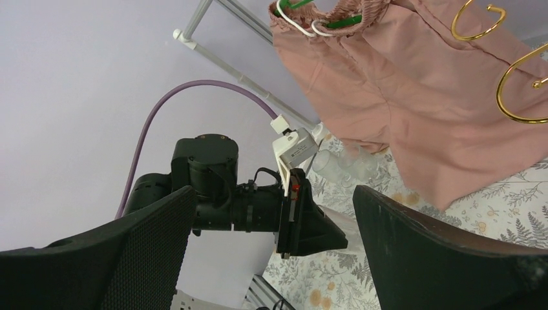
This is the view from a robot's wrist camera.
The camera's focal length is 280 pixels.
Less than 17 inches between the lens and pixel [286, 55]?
No.
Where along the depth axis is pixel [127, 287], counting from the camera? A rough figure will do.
~3 inches.
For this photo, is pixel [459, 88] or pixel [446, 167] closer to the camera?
Pixel [459, 88].
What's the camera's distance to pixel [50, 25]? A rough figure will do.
~26 inches.
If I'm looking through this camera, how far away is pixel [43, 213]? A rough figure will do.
~26 inches.
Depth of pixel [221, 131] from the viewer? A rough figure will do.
~34 inches.
